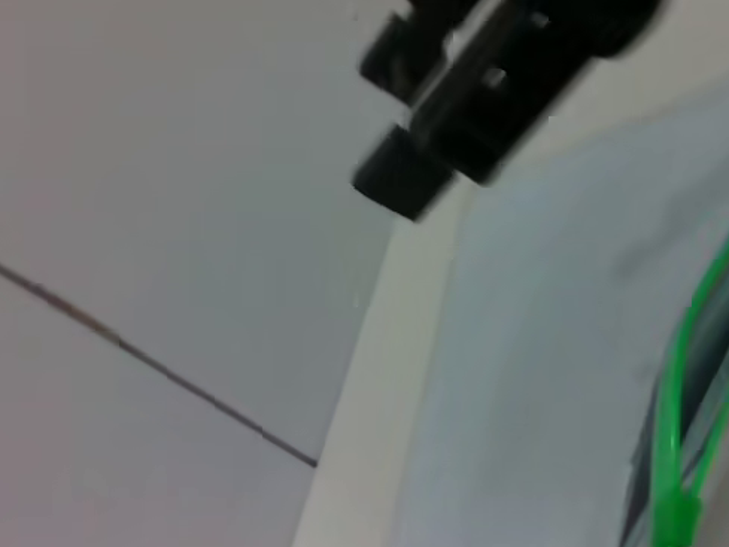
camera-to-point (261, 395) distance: 44.8 cm
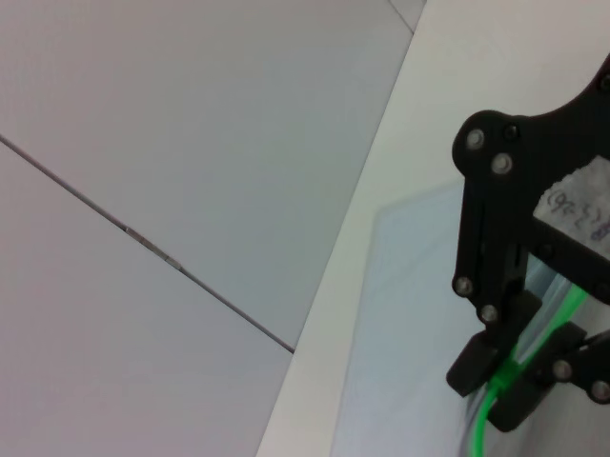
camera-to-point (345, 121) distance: 56.9 cm
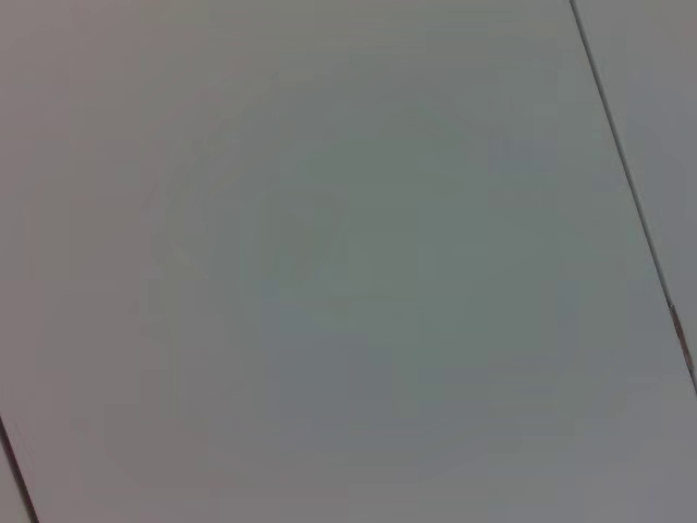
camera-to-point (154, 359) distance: 33.3 cm
